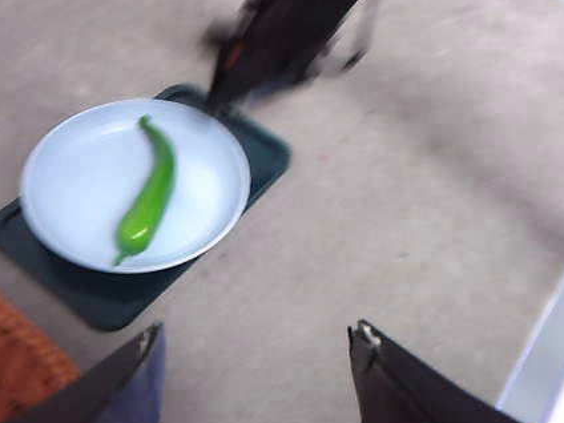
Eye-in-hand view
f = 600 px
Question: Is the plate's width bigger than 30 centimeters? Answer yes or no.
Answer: No

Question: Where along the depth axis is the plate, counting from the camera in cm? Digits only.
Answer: 58.3

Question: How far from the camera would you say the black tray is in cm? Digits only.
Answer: 50.5

